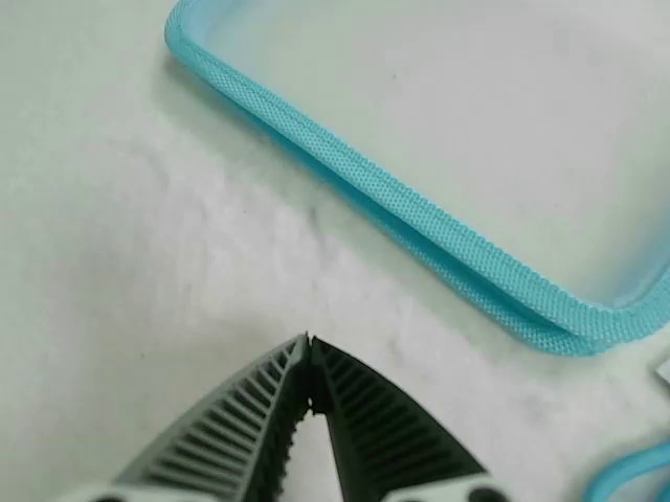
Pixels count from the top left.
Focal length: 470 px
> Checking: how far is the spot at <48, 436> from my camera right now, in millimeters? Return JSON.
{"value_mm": 158}
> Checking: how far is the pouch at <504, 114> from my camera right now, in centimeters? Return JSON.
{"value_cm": 18.4}
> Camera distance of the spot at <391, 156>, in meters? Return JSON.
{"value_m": 0.181}
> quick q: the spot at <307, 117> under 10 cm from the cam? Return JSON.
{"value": false}
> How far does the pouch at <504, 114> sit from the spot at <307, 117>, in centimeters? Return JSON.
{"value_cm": 7.6}
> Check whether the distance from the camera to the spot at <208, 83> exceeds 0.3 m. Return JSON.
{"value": false}
